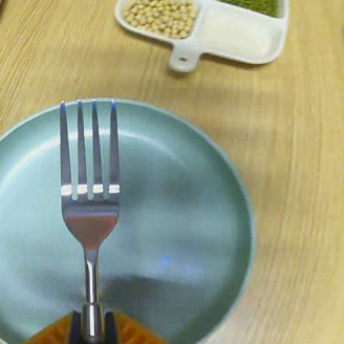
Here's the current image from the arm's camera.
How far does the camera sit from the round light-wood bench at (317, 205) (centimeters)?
It's about 25.7 centimeters away.
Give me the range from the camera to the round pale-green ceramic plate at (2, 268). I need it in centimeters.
I'd estimate 21.2 centimeters.
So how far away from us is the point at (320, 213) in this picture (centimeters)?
About 25.5 centimeters from the camera.
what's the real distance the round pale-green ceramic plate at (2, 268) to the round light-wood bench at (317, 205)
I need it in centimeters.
Straight line: 24.3 centimeters.
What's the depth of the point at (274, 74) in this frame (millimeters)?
The depth is 295 millimeters.
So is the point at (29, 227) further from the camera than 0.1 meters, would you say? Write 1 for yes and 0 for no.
1
